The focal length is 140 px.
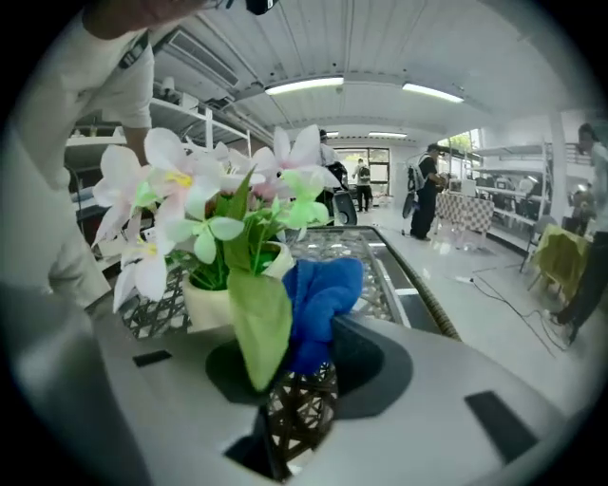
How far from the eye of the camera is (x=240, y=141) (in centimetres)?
219.9

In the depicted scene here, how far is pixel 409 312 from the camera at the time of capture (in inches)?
5.26

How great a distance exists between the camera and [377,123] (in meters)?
3.127

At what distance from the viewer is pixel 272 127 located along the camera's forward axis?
369.6 cm

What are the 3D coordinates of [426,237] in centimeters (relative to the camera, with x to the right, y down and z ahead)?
(191.2, -5.9, 195.2)

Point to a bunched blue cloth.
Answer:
(318, 290)

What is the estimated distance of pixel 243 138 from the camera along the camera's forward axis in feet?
6.904

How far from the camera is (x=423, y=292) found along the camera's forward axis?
149mm

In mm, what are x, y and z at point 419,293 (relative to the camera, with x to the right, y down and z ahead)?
(143, 68, 152)

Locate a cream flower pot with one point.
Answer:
(211, 307)

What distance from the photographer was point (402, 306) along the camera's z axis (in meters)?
0.146

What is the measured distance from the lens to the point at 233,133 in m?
1.813
